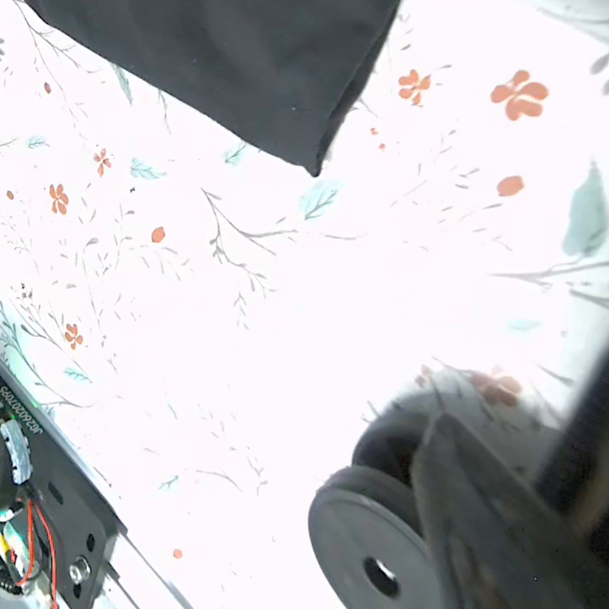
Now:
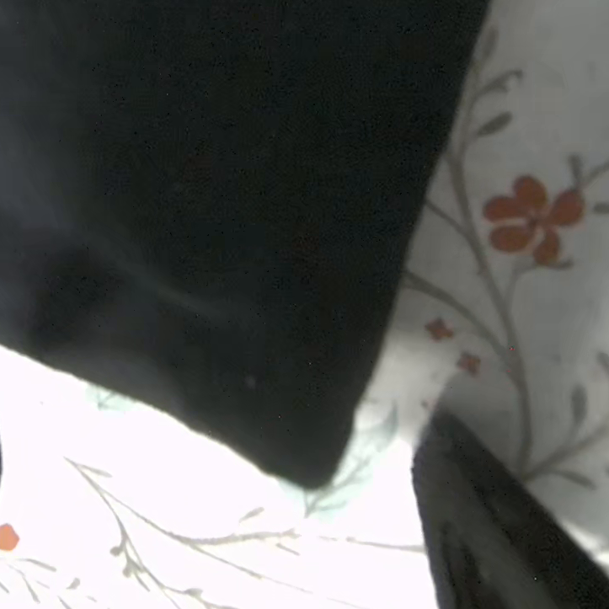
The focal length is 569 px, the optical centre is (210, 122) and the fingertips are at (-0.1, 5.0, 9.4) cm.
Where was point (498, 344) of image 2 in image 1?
[393, 139]
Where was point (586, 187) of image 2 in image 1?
[432, 75]
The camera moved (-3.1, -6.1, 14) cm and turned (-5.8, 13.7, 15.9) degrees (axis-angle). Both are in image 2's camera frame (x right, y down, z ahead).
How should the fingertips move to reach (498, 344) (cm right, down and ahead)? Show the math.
In image 1: (393, 139)
Lens distortion: small
Without the rotation = (393, 139) rotated by (5.8, -13.7, -15.9) degrees = (243, 52)
Parallax in y = 52 − 344 = -292 px
Pixels from centre = 52 − 122 = -70 px
Depth = (focal length × move down − pixels from centre × move ahead) / parallax = (569 × (-6.1) − (-70) × 14) / (-292) = (-3470.9 − (-980)) / (-292) = -2490.9 / (-292) = 8.5 cm
Right of the camera ≈ 4.3 cm
Down from the camera ≈ 3.1 cm
From the fingertips = (right, down, depth) − fingertips = (4.3, 3.1, 8.5) − (-0.1, 5.0, 9.4) = (4.4, -1.9, -0.9) cm
Between the fingers? no
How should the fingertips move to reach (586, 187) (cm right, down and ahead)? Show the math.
In image 1: (432, 75)
Lens distortion: small
Without the rotation = (432, 75) rotated by (5.8, -13.7, -15.9) degrees = (262, -18)
Parallax in x = 262 − 586 = -324 px
Pixels from centre = 262 − 210 = 52 px
Depth = (focal length × move right − pixels from centre × move ahead) / parallax = (569 × (-3.1) − 52 × 14) / (-324) = (-1763.9 − 728) / (-324) = -2491.9 / (-324) = 7.7 cm
Right of the camera = (x − centre x) × depth / focal length = (586 − 210) × 7.7 / 569 = 5.1 cm
Down from the camera = (y − centre y) × depth / focal length = (187 − 122) × 7.7 / 569 = 0.9 cm
From the fingertips = (right, down, depth) − fingertips = (5.1, 0.9, 7.7) − (-0.1, 5.0, 9.4) = (5.2, -4.1, -1.7) cm
Between the fingers? no
